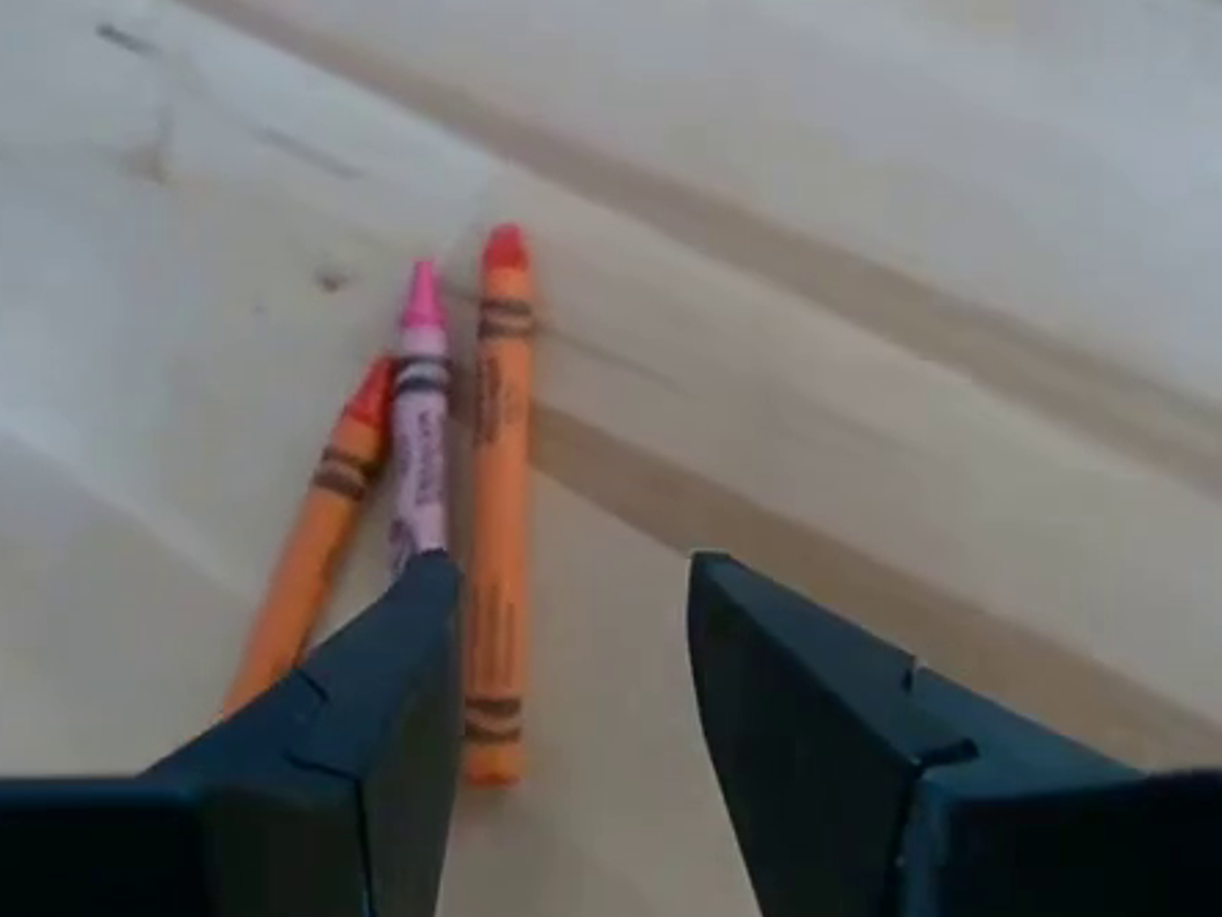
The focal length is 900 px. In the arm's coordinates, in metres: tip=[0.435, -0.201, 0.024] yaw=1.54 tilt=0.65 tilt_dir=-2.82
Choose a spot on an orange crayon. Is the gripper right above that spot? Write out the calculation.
Orange crayon: at (496, 648)
Going straight down, the gripper lands at: (622, 604)
Error right in the image ≈ -0.018 m
Error up in the image ≈ -0.007 m
Image right, in the arm's axes = (cos(yaw), sin(yaw)) = (cos(1.54), sin(1.54)) = (0.031, 1.000)
Image up, in the arm's axes = (-sin(yaw), cos(yaw)) = (-1.000, 0.031)
Move = error right · image right + error up · image up = -0.018 · (0.031, 1.000) + (-0.007) · (-1.000, 0.031) = (0.006, -0.018) m
Goal = tip + move = (0.435, -0.201) + (0.006, -0.018) = (0.441, -0.219) m
Length of the move = √(0.006² + (-0.018)²) = 0.019 m
Lined up (within 0.02 m)? 0.019 < 0.02, so yes
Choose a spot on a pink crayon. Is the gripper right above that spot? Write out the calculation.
Pink crayon: at (422, 351)
Going straight down, the gripper lands at: (622, 604)
Error right in the image ≈ -0.030 m
Error up in the image ≈ 0.041 m
Image right, in the arm's axes = (cos(yaw), sin(yaw)) = (cos(1.54), sin(1.54)) = (0.031, 1.000)
Image up, in the arm's axes = (-sin(yaw), cos(yaw)) = (-1.000, 0.031)
Move = error right · image right + error up · image up = -0.030 · (0.031, 1.000) + 0.041 · (-1.000, 0.031) = (-0.042, -0.029) m
Goal = tip + move = (0.435, -0.201) + (-0.042, -0.029) = (0.393, -0.230) m
Length of the move = √((-0.042)² + (-0.029)²) = 0.051 m
Lined up (within 0.02 m)? 0.051 ≥ 0.02, so no
